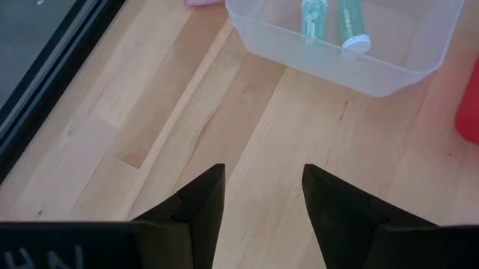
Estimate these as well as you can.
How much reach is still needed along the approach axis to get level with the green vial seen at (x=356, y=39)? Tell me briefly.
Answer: Approximately 6.1 inches.
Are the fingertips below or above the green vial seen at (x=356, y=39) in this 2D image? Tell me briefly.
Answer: In the 2D image, the fingertips are below the green vial seen at (x=356, y=39).
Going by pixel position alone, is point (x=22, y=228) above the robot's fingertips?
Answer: No.
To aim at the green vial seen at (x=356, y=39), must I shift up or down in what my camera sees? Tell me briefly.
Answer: The gripper should go up.
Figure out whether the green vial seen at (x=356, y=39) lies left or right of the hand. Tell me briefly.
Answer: Right, judging by the image.
